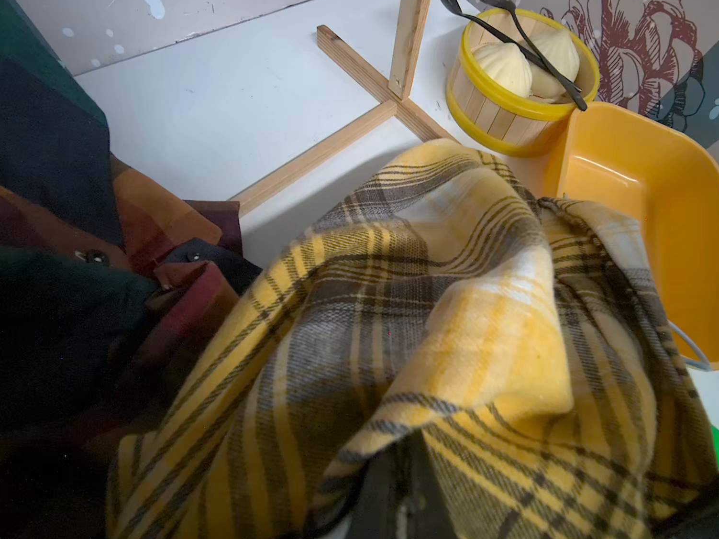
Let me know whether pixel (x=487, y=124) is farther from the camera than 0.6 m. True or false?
False
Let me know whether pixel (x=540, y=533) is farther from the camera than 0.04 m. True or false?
True
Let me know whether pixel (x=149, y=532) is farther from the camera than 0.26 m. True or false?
False
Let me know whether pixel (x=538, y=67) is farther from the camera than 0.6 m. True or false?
False
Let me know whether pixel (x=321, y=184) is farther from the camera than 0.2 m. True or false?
True
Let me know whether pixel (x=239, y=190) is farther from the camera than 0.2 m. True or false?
True
